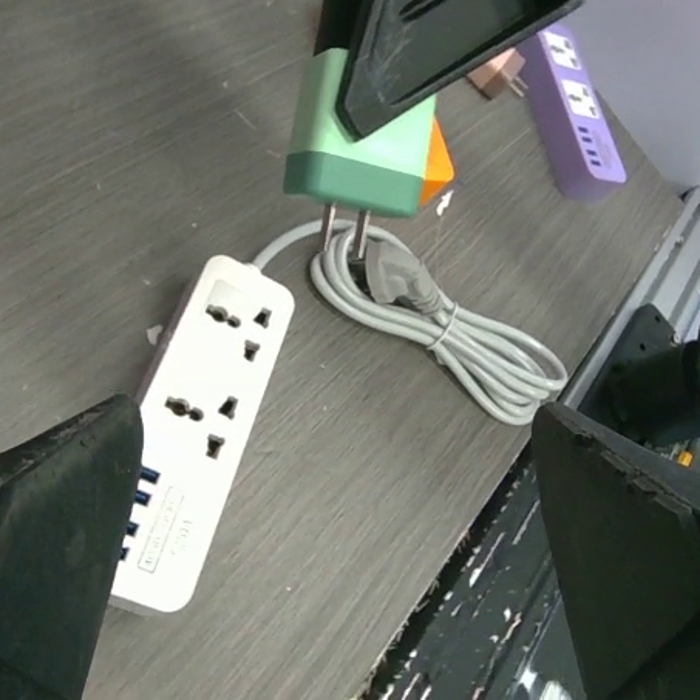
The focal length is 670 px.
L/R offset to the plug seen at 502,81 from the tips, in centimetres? 12.6 centimetres to the right
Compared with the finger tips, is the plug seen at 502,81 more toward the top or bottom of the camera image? top
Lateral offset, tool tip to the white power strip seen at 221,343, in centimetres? 5.4 centimetres to the left
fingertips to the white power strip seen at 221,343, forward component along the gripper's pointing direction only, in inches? about 4.3 inches
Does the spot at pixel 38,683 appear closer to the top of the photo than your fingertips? no
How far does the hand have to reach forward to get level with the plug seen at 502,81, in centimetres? about 40.6 centimetres
